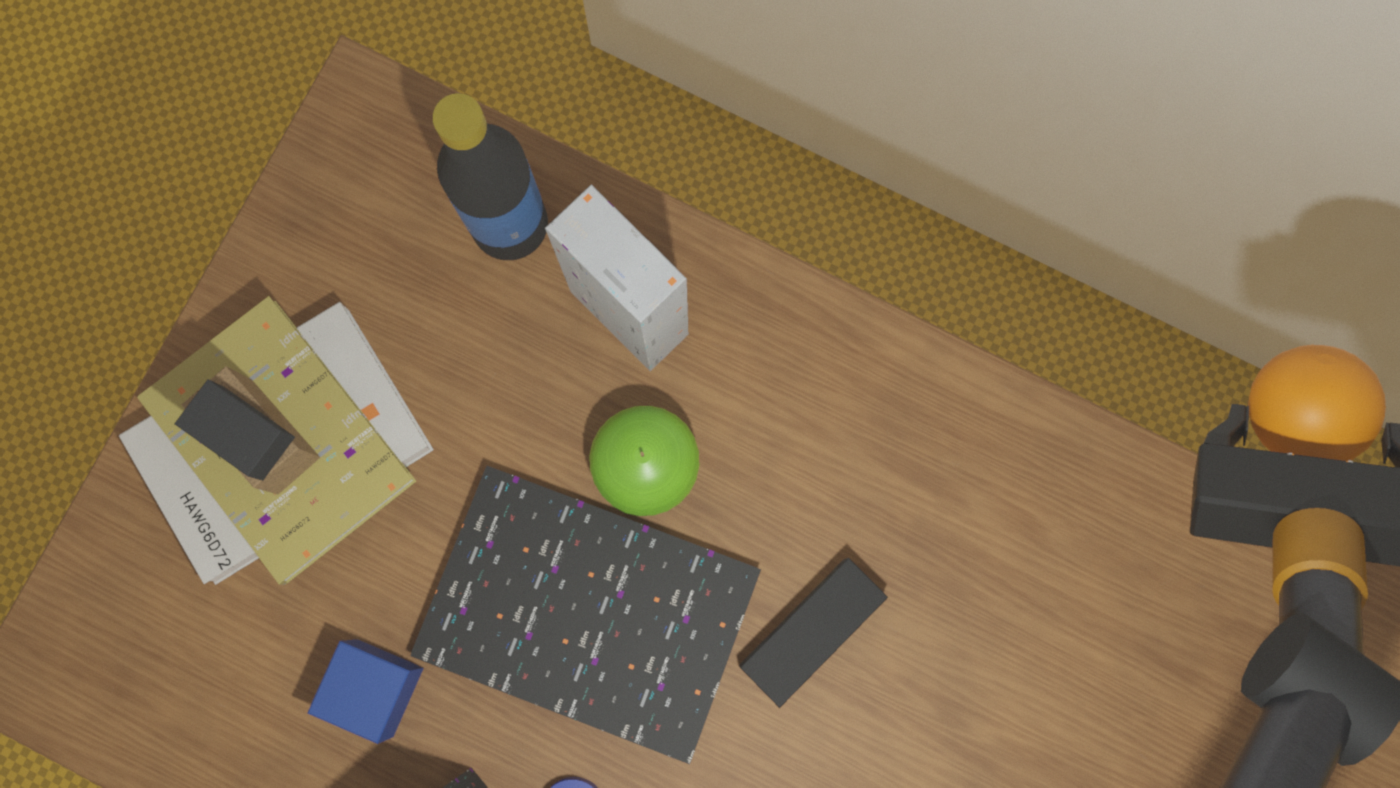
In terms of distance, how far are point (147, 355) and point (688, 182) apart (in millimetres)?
733

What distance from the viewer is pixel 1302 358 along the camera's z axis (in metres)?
0.894

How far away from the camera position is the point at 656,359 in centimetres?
102.4

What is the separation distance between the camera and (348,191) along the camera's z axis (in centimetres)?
106.6

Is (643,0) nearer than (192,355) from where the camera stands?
No

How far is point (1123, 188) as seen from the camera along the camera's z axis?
4.831 feet

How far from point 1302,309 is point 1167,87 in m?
0.440

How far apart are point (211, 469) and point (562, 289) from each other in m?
0.287

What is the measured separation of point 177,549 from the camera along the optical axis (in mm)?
1024

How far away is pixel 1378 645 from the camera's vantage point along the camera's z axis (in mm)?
1015

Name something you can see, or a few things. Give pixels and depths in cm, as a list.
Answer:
- block (813, 632): 97.8 cm

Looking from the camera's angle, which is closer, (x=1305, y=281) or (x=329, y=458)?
(x=329, y=458)

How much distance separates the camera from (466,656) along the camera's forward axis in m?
0.993

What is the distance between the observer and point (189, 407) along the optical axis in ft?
2.972

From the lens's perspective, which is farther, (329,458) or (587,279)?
(329,458)

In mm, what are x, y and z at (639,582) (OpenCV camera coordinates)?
(-44, 137, 1002)

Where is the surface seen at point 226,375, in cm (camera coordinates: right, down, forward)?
(-32.3, -1.3, 94.4)

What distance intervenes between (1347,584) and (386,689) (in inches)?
24.19
